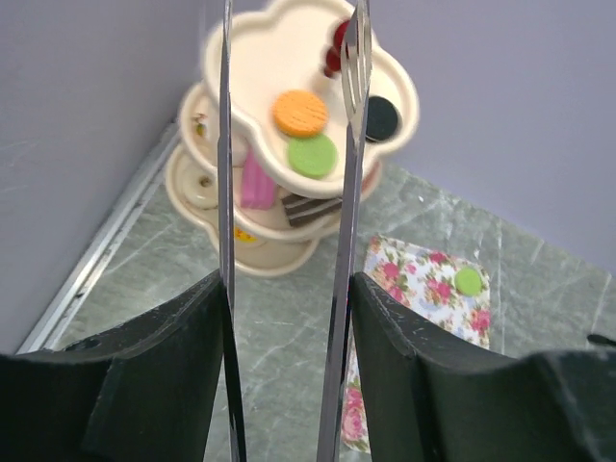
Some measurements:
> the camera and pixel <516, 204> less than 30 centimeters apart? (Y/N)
N
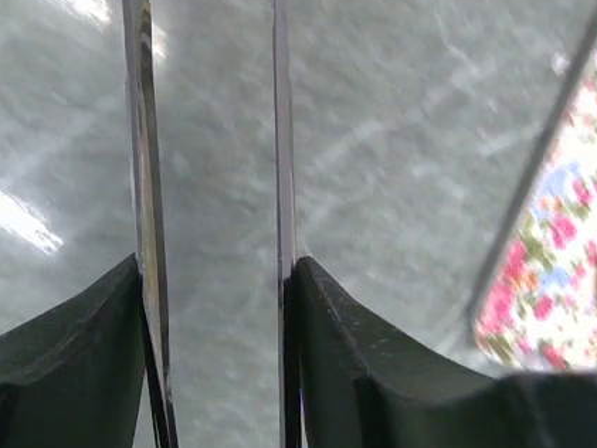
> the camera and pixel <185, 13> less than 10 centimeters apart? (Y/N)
N
